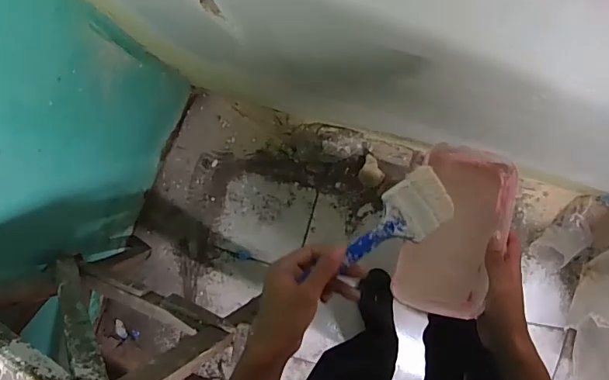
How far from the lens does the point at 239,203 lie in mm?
1499

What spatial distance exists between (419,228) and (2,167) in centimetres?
81.1

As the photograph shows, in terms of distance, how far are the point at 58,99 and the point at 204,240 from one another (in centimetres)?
74.0

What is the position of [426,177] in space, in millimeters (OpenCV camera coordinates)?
(127, -11, 490)

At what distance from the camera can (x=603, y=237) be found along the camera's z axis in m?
1.333

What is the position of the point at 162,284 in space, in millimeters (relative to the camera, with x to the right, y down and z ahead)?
(-471, 325, 1535)

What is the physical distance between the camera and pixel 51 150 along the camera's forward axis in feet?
3.116

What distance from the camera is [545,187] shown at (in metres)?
1.373

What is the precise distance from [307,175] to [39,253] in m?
0.816

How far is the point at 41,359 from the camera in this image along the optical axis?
61.1cm

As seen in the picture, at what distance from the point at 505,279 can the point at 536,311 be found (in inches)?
41.92

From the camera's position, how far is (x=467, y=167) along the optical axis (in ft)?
1.837

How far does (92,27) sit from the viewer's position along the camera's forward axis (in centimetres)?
91.2

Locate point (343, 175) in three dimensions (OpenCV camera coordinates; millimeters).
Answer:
(119, -44, 1462)

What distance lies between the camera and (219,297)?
1.524 metres

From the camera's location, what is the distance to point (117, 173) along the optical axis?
1.227 meters
